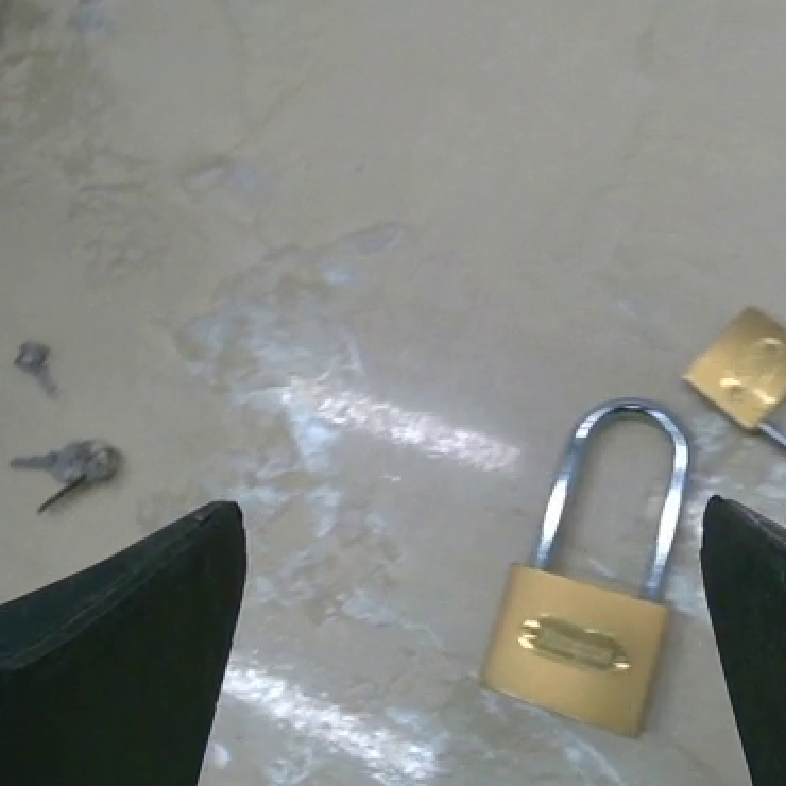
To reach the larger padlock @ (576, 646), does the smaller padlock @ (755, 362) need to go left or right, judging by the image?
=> left
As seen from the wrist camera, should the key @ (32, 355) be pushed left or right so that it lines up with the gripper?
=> right
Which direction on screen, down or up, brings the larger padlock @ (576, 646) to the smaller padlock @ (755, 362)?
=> up
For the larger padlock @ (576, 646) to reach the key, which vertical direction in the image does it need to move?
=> up
